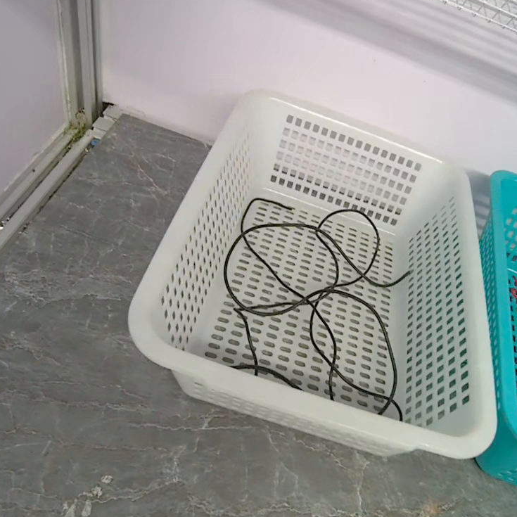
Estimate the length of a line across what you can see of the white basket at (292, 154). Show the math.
True span ~ 26.5 cm
Opposite edges: (169, 225), (487, 324)
Span in the image = sqrt((487 - 169)**2 + (324 - 225)**2) = 333 px
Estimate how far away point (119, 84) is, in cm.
61.3
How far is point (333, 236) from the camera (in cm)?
56.0
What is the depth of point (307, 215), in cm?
57.1
